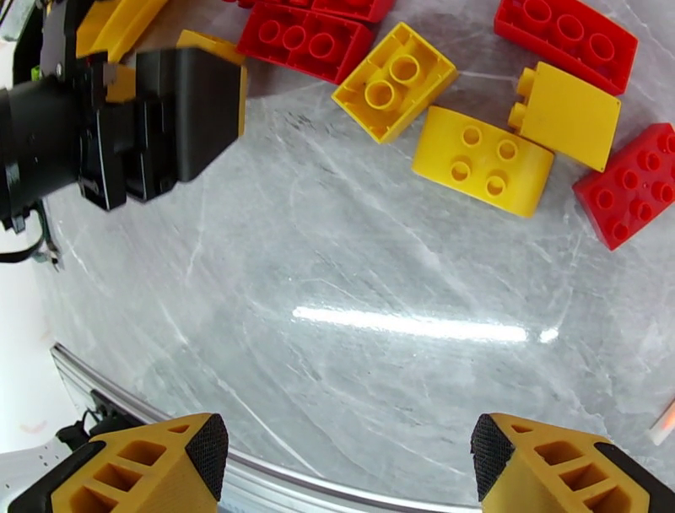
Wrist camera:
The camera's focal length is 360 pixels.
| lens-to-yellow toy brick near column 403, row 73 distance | 13.7 cm |
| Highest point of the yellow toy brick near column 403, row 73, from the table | 2.4 cm |
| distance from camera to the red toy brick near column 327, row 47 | 14.6 cm |
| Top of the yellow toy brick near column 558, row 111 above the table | 3.2 cm |
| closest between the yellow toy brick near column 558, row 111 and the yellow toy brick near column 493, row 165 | the yellow toy brick near column 558, row 111 |
